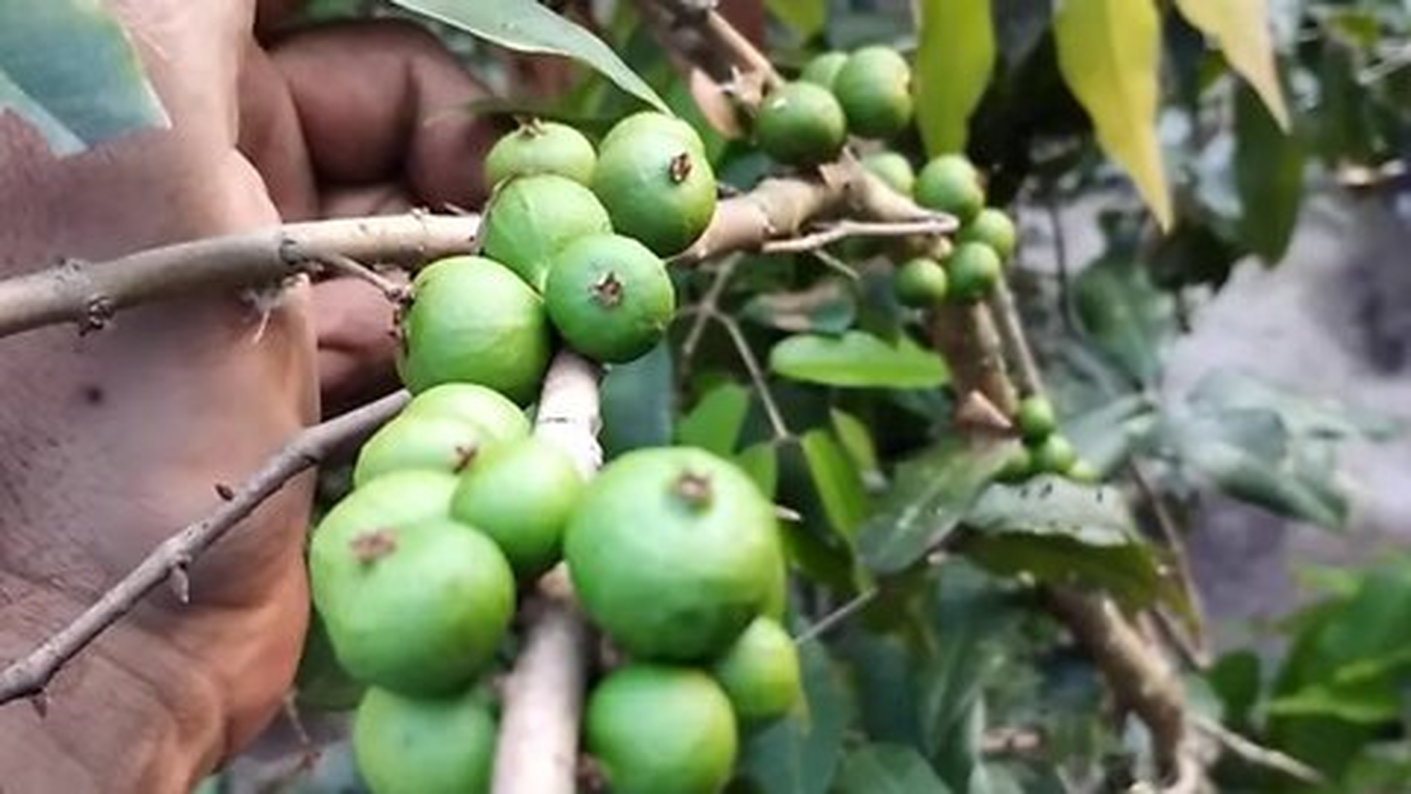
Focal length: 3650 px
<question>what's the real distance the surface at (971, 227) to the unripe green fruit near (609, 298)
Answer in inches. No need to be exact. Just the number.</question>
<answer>9</answer>
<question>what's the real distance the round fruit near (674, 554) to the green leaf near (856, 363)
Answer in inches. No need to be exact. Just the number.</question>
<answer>13</answer>
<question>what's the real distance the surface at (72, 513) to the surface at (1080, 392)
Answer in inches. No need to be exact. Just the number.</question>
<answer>17</answer>
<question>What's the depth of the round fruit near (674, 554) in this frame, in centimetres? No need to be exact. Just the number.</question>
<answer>41</answer>
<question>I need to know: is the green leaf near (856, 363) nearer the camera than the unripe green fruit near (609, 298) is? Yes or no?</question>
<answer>No</answer>
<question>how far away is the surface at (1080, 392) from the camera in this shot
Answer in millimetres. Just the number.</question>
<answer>929</answer>
